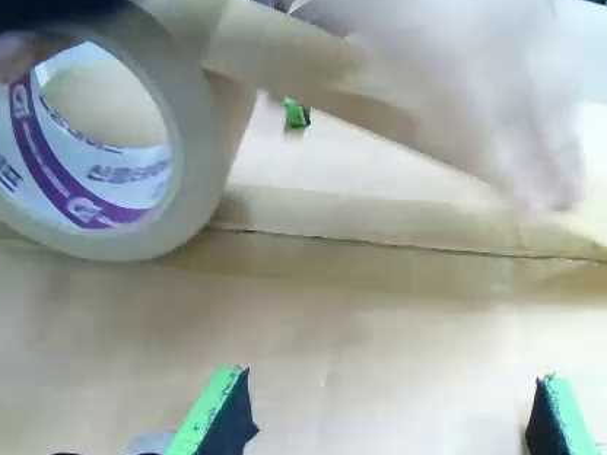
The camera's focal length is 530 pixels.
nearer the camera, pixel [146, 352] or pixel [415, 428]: pixel [415, 428]
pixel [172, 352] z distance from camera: 15 cm
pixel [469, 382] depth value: 14 cm
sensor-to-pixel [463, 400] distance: 14 cm
